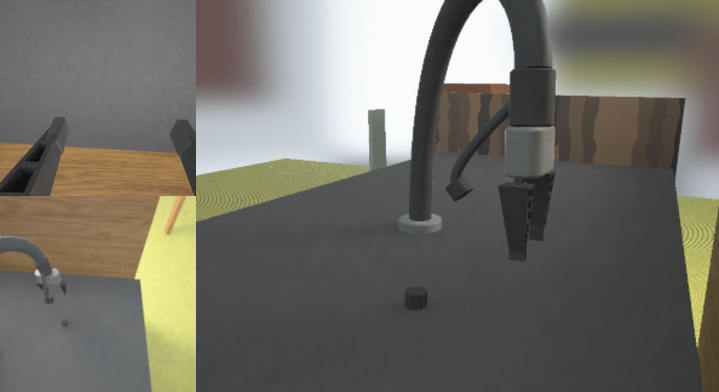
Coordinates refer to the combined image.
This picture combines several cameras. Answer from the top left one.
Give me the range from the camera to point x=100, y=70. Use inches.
6.5 in.
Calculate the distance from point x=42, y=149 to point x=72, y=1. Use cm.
13.0 cm.
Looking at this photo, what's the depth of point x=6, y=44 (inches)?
6.2 in.
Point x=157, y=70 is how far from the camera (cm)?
15.4 cm.
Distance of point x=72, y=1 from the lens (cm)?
12.0 cm.
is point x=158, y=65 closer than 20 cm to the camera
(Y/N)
Y.
